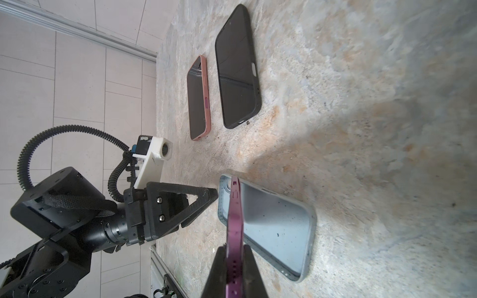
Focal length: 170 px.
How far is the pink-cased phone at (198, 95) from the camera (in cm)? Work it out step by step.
Physical size ≈ 15.4 cm
Edge pixels: (196, 59), (201, 138)
Size in pixels = sqrt((201 - 196)^2 + (138 - 59)^2) = 79 px
Depth = focal length * physical size / size in pixels = 170 * 15.4 / 79 = 33.1 cm
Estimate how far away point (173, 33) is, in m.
0.50
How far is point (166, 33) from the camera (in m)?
0.56
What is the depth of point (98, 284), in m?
0.57
